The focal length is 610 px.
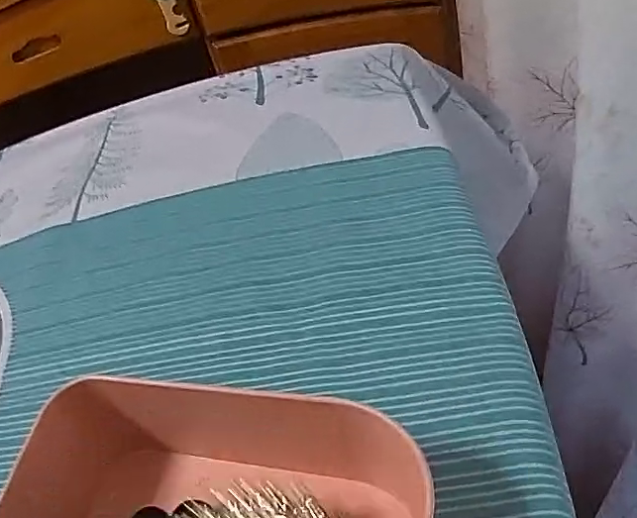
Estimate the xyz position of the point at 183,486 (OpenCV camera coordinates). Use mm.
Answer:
(-47, 79, 198)

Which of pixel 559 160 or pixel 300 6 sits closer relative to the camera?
pixel 559 160

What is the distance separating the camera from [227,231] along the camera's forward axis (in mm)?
305

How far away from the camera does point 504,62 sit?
565 millimetres

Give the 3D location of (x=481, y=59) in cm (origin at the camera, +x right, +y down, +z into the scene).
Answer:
(18.9, -24.2, 67.4)

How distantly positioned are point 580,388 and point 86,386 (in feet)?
1.563

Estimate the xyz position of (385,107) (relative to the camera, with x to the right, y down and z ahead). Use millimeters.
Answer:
(41, -95, 367)

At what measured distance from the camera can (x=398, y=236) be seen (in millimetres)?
277

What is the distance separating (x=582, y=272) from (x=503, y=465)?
0.326 metres

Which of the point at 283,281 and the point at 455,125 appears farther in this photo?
the point at 455,125

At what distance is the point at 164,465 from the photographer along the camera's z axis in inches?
8.05

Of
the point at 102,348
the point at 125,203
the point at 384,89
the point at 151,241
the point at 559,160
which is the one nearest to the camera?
the point at 102,348

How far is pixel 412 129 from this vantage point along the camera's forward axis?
343 millimetres

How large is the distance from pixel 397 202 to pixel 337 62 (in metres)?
0.181

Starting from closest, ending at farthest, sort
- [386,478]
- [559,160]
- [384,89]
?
1. [386,478]
2. [384,89]
3. [559,160]

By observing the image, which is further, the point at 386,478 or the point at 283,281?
the point at 283,281

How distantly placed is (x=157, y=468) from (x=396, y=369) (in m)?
0.096

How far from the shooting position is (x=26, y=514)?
0.536 ft

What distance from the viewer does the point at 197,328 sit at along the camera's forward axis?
258mm

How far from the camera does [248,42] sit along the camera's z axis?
2.788 feet

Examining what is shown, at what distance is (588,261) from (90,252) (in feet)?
1.189

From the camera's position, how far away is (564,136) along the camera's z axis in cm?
56.6

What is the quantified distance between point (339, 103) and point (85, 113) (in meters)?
0.679
